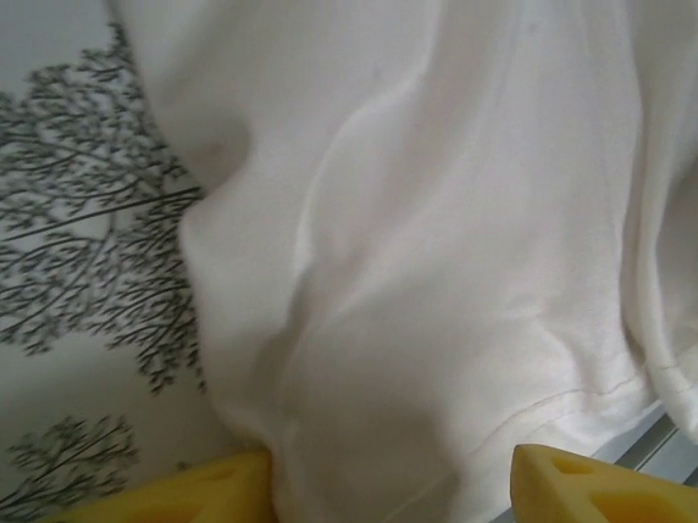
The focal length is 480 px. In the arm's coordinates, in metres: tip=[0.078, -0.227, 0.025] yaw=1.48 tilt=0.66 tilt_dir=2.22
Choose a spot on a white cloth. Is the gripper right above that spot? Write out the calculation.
White cloth: at (460, 250)
Spot straight below the gripper: (383, 458)
Offset right in the picture ≈ 0.020 m
Offset up in the picture ≈ 0.044 m
Picture right, in the arm's axes = (cos(yaw), sin(yaw)) = (cos(1.48), sin(1.48)) = (0.091, 0.996)
Picture up, in the arm's axes = (-sin(yaw), cos(yaw)) = (-0.996, 0.091)
Move = offset right × picture right + offset up × picture up = 0.020 × (0.091, 0.996) + 0.044 × (-0.996, 0.091) = (-0.042, 0.024) m
New position = tip + move = (0.078, -0.227) + (-0.042, 0.024) = (0.036, -0.203) m
Distance to move = √((-0.042)² + 0.024²) = 0.048 m
Lined up (within 0.02 m)? 0.048 ≥ 0.02, so no
